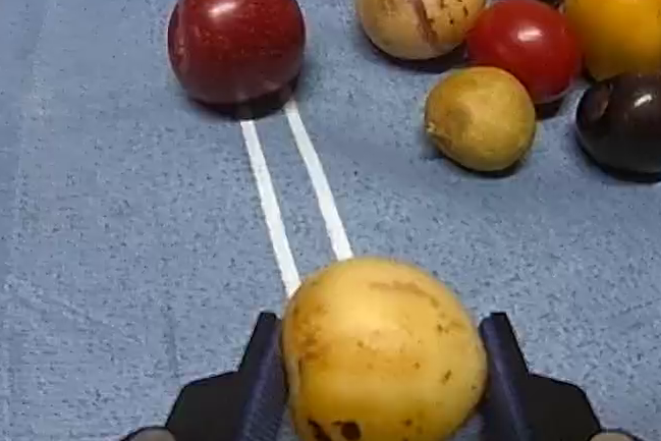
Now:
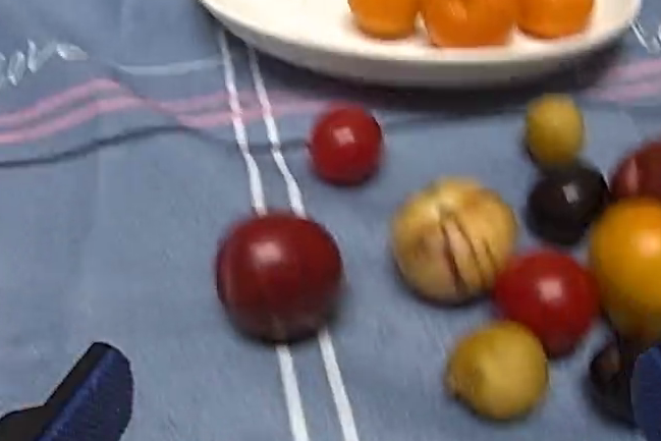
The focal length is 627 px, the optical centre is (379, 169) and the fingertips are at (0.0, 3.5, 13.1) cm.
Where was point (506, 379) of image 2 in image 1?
[491, 117]
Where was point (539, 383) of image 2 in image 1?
[526, 129]
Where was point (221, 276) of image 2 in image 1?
[174, 43]
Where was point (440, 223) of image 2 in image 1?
out of view
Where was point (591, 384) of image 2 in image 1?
[581, 136]
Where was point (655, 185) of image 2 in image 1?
out of view
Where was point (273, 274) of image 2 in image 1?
[230, 28]
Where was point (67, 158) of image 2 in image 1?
out of view
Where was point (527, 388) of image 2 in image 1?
[514, 130]
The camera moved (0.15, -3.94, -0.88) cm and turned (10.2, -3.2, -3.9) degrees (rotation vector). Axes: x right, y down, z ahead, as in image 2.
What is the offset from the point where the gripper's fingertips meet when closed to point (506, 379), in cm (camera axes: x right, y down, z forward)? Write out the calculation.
Same point in image 1: (491, 117)
Lens distortion: too large to triangulate
Estimated depth ≈ 15.6 cm
Right of the camera ≈ 3.3 cm
Down from the camera ≈ 5.5 cm
From the fingertips = (right, down, depth) − fingertips = (3.3, 5.5, 15.6) − (0.0, 3.5, 13.1) = (3.3, 2.0, 2.5) cm
Between the fingers? no
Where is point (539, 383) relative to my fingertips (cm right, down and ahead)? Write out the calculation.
Same point in image 1: (526, 129)
Lens distortion: too large to triangulate
Estimated depth ≈ 15.8 cm
Right of the camera ≈ 4.3 cm
Down from the camera ≈ 5.8 cm
From the fingertips = (right, down, depth) − fingertips = (4.3, 5.8, 15.8) − (0.0, 3.5, 13.1) = (4.3, 2.3, 2.7) cm
Between the fingers? no
